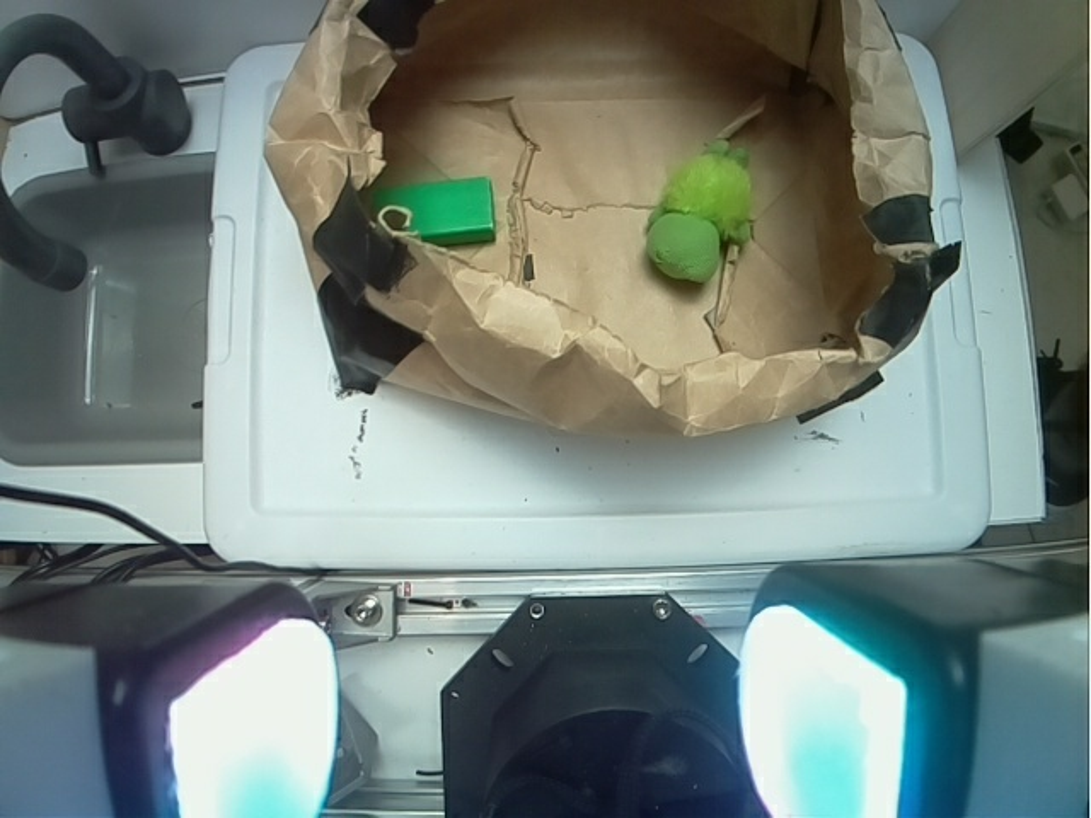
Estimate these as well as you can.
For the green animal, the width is 6.3 cm.
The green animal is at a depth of 26.6 cm.
